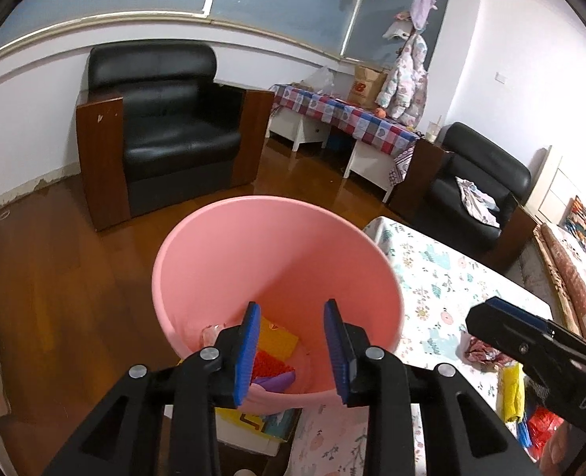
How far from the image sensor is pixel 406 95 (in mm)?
1432

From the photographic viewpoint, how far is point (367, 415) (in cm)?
14.9

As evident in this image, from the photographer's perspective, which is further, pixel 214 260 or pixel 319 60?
pixel 319 60

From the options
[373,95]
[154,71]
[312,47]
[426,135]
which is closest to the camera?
[154,71]

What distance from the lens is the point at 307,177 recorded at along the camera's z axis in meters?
1.639

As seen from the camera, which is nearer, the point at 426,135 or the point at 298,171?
the point at 426,135

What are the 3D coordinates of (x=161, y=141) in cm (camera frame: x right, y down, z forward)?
(-51.9, -38.6, 81.2)

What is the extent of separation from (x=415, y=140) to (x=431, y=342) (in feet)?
4.664

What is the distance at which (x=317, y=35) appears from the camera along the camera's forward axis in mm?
1685

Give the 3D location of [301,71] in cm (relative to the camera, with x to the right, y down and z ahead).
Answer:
(8.0, -156.2, 190.7)

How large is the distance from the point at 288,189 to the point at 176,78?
38.05 inches

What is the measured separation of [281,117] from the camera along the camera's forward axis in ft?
6.389

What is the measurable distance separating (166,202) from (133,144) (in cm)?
32.9

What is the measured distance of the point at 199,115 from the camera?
3.739ft

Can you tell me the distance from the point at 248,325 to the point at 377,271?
0.182m

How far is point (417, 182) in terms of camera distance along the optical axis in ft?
4.396

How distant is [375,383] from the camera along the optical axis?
0.066m

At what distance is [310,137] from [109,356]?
207.8 cm

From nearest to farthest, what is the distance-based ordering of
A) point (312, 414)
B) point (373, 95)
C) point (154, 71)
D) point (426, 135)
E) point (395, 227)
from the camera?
point (312, 414)
point (395, 227)
point (154, 71)
point (426, 135)
point (373, 95)

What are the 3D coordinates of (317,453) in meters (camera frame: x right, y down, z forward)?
(0.023, 0.201, 0.160)

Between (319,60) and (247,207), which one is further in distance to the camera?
(319,60)

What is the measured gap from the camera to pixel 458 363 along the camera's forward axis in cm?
20.2

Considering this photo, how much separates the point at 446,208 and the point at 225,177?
1.247m
